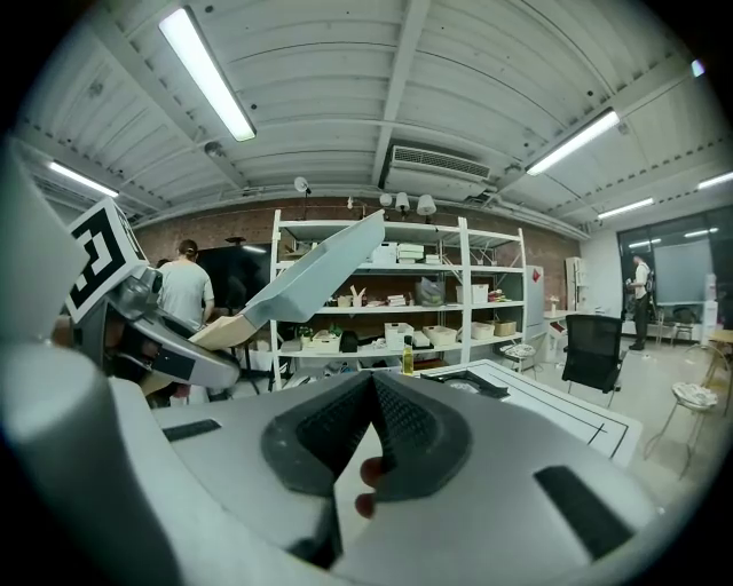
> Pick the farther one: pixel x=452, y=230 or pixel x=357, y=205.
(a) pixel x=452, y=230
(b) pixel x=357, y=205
b
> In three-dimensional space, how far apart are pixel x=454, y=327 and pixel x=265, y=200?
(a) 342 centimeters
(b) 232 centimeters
a
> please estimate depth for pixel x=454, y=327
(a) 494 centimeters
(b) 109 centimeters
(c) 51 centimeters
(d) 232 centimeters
d
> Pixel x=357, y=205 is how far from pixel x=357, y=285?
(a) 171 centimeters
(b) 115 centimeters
b
